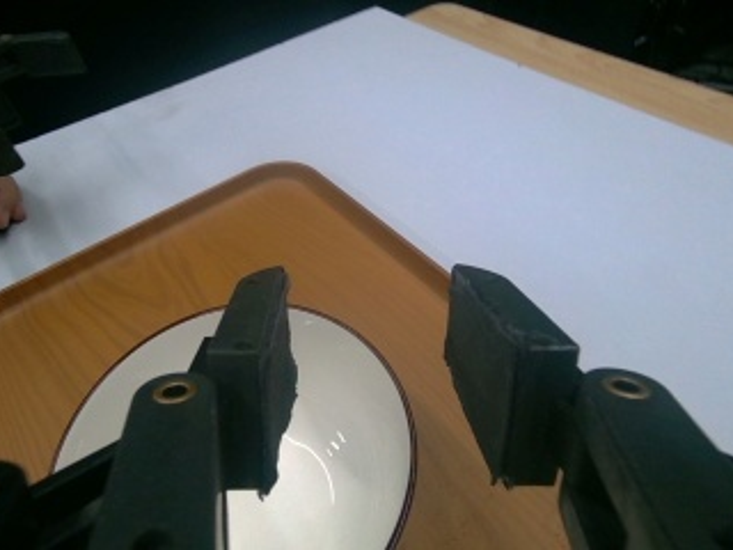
Camera distance of the spot at pixel (x=340, y=296)?
27.5 cm

For this image, determine the depth of the spot at pixel (x=713, y=514).
4.7 cm

Which of the spot at pixel (x=369, y=372) and the spot at pixel (x=434, y=30) is at the greater distance from the camera?
the spot at pixel (x=434, y=30)

